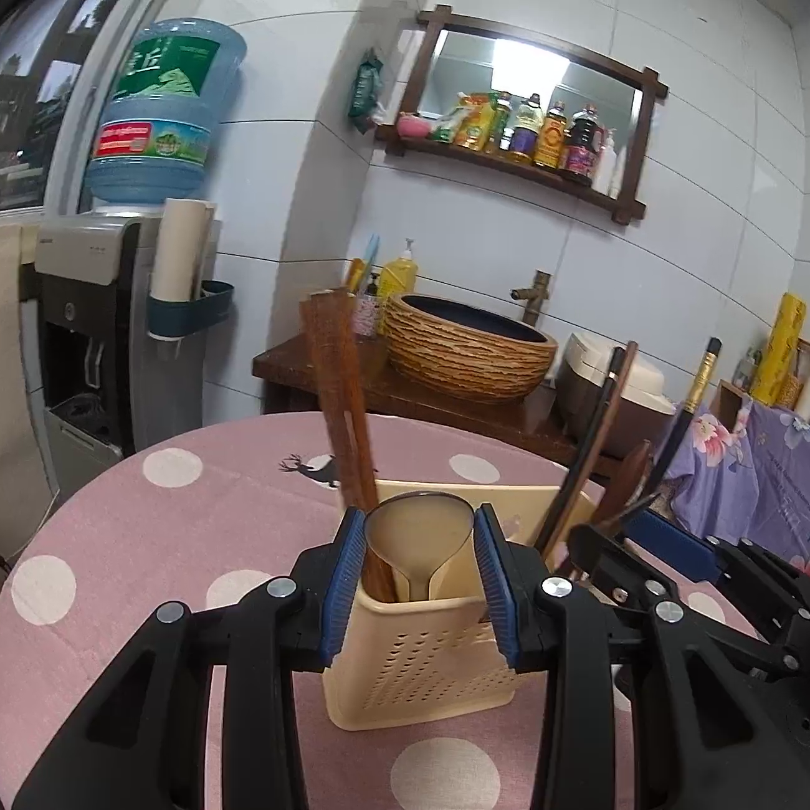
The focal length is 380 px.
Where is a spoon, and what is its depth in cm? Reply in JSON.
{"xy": [414, 529], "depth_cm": 12.3}
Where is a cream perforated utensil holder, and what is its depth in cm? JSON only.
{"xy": [414, 662], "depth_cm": 13.7}
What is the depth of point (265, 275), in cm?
67.6
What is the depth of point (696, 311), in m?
0.934
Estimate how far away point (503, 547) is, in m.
0.094
